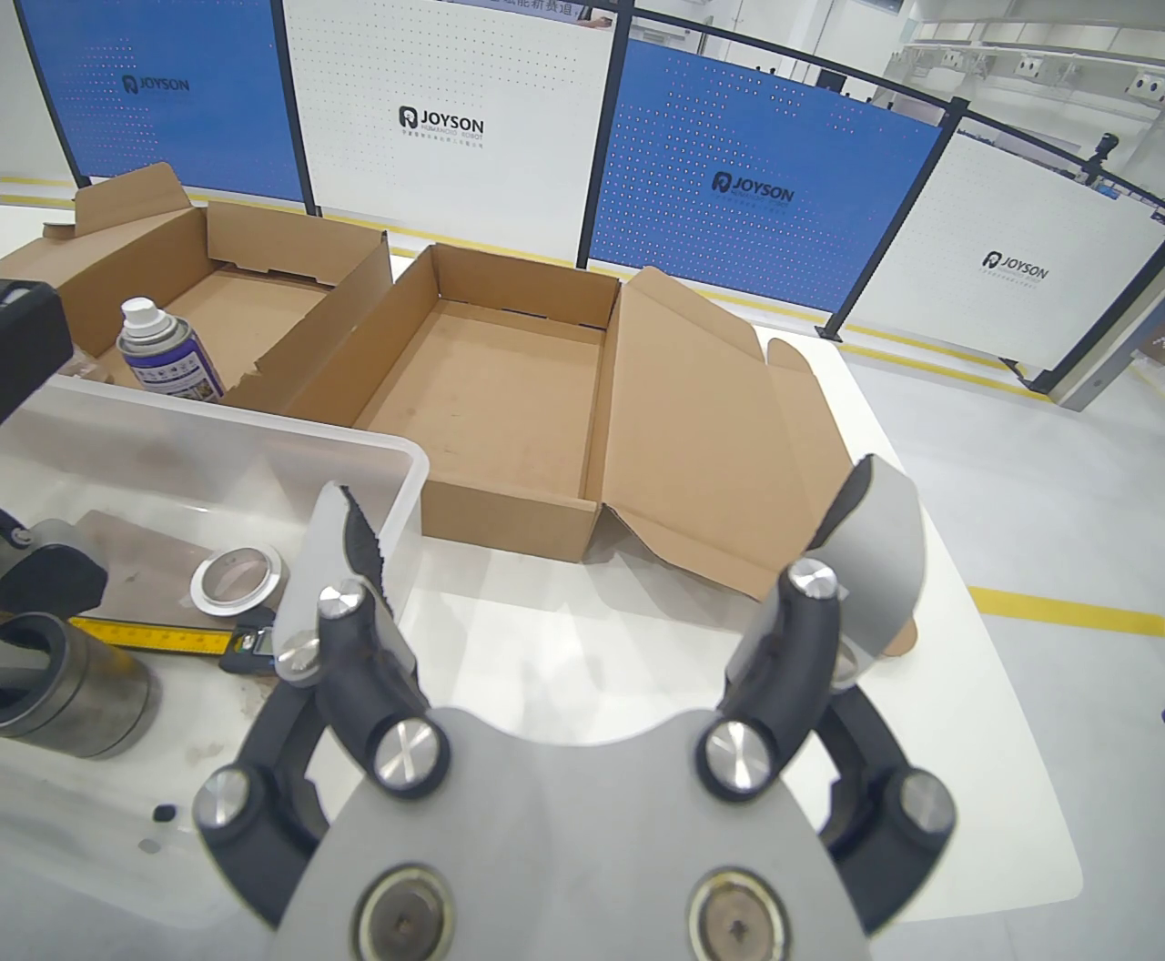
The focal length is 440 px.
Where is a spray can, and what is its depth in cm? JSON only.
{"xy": [159, 345], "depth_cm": 25.5}
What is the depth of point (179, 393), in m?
0.276
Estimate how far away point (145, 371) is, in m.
0.258
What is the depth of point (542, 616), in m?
0.282
